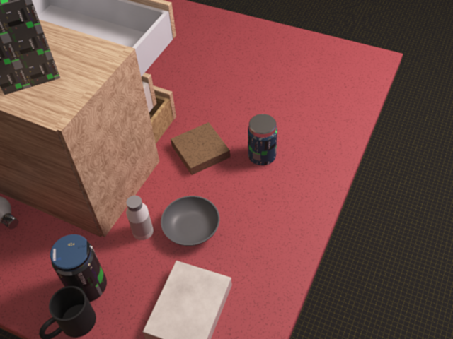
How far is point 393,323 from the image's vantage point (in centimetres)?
165.3

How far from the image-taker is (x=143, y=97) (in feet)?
3.673

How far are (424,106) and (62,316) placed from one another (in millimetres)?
1669

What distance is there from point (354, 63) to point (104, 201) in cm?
76.7

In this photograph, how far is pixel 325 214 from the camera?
1.183 metres

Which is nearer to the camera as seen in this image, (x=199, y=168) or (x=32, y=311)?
(x=32, y=311)

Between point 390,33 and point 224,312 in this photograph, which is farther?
point 390,33

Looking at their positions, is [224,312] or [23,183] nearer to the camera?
[224,312]

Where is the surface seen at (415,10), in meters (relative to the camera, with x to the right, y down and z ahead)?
(0.880, -0.742, 2.577)

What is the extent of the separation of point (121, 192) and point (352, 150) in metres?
0.536

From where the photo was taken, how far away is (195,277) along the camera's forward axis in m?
1.065

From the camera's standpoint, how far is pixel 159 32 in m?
1.146

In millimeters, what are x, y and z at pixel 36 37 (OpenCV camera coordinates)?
(-312, -217, 909)

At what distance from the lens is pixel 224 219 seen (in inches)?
46.64

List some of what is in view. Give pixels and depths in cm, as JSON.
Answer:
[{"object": "bulb", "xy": [7, 215], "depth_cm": 116.7}]

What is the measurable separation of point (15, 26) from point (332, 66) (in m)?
0.854

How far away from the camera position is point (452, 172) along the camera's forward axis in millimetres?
1989

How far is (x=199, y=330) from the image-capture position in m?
1.000
